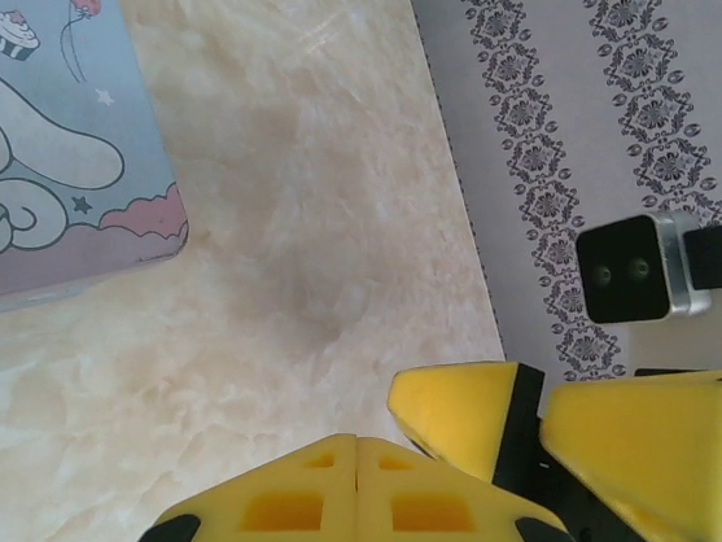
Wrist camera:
The depth of pixel (104, 213) is 16.3 cm.
The z-distance from the camera to pixel (383, 318) is 40.9 cm.
The distance from the camera to pixel (547, 331) exceeds that to pixel (193, 370) by 36.7 cm.
From the viewpoint of this photo, pixel (432, 160) is 55.8 cm away.
